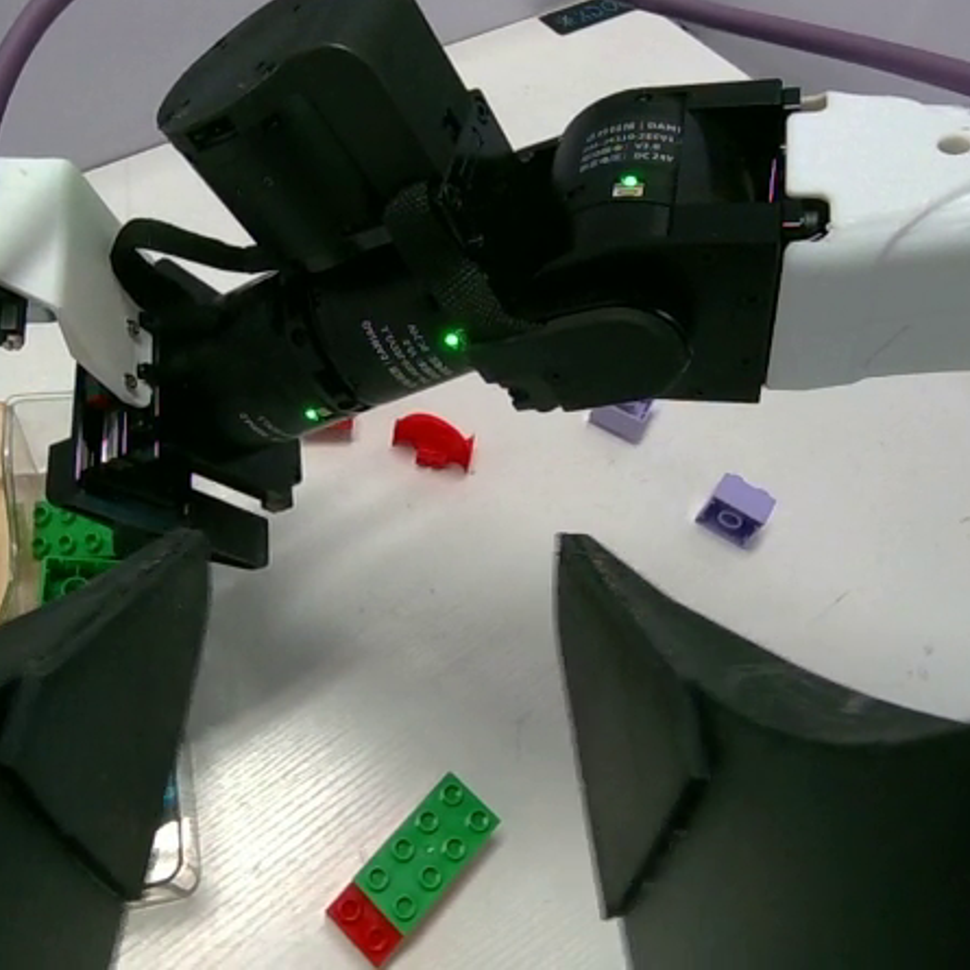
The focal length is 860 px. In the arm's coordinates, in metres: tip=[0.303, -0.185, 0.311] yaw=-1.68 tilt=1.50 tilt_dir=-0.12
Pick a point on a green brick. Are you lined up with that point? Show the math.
Green brick: pixel (447, 829)
Where the gripper would land if lowered straight down: (338, 866)
Gap right in the picture ≈ 0.047 m
Gap up in the picture ≈ 0.011 m
Picture right, in the arm's axes = (cos(yaw), sin(yaw)) = (cos(-1.68), sin(-1.68)) = (-0.109, -0.994)
Picture up, in the arm's axes = (-sin(yaw), cos(yaw)) = (0.994, -0.109)
Move = gap right * picture right + gap up * picture up = 0.047 * (-0.109, -0.994) + 0.011 * (0.994, -0.109) = (0.006, -0.048) m
Target = tip + move = (0.303, -0.185) + (0.006, -0.048) = (0.309, -0.233) m
Distance to move = sqrt(0.006^2 + (-0.048)^2) = 0.048 m
Lined up (within 0.02 m)? 0.048 >= 0.02, so no
